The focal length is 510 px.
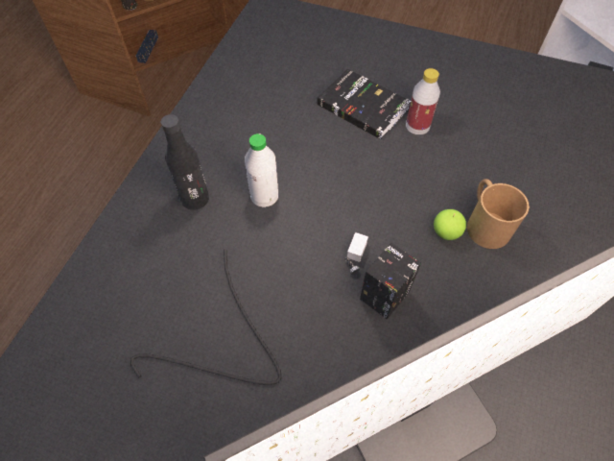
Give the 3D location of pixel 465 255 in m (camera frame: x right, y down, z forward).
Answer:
(0.313, 0.050, 0.996)

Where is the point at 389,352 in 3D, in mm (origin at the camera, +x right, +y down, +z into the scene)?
(147, 217, 894)

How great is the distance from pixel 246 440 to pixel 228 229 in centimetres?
69.2

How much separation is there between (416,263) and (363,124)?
427mm

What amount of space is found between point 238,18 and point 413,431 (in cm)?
112.9

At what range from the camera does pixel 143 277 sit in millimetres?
974

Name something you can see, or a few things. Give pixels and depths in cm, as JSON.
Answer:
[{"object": "book", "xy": [364, 103], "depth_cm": 118.4}, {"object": "mug", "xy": [501, 207], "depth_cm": 102.0}, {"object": "bottle", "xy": [423, 103], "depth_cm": 108.2}]

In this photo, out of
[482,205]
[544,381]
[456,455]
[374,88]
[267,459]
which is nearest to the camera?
[267,459]

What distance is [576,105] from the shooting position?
47.69 inches

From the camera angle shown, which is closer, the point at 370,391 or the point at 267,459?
the point at 370,391

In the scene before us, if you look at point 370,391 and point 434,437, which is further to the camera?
point 434,437

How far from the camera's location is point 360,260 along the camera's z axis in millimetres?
991

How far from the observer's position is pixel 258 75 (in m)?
1.268

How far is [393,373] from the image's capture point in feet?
1.314

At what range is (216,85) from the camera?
1249 mm

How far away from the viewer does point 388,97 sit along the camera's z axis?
47.00 inches

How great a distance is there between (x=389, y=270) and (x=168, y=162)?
44.9cm

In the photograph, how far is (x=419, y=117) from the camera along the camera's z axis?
1118mm
